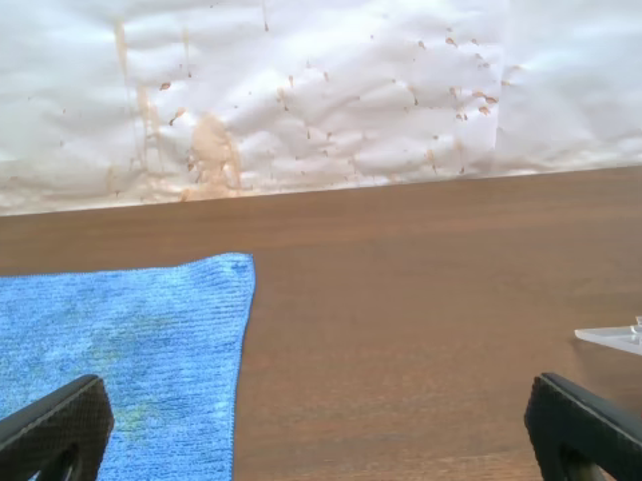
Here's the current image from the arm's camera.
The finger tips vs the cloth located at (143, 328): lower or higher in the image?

lower

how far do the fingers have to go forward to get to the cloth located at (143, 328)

roughly 223 mm

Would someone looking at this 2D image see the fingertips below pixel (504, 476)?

no

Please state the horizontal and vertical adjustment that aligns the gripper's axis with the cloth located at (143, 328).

158 mm left, then 161 mm down

